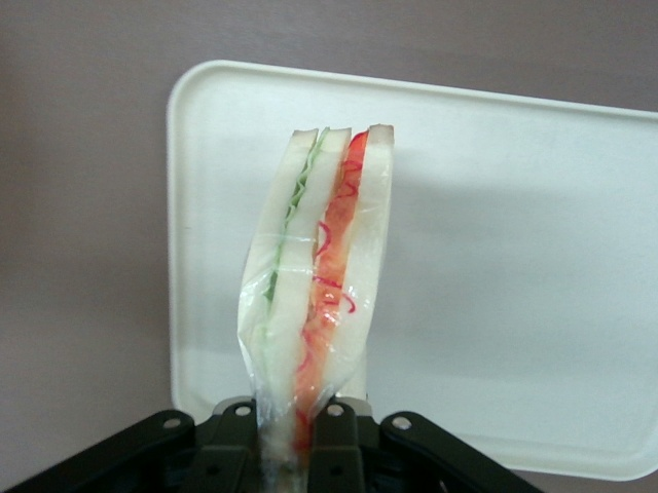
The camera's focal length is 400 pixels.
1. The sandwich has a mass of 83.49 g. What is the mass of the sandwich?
The sandwich has a mass of 83.49 g.
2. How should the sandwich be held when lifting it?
Gently, without squashing it
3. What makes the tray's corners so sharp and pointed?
The tray's corners are actually rounded, not sharp and pointed.
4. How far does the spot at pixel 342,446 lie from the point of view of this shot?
~9.5cm.
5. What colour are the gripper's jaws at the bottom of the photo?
The gripper's jaws are black.
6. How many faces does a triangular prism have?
Five faces
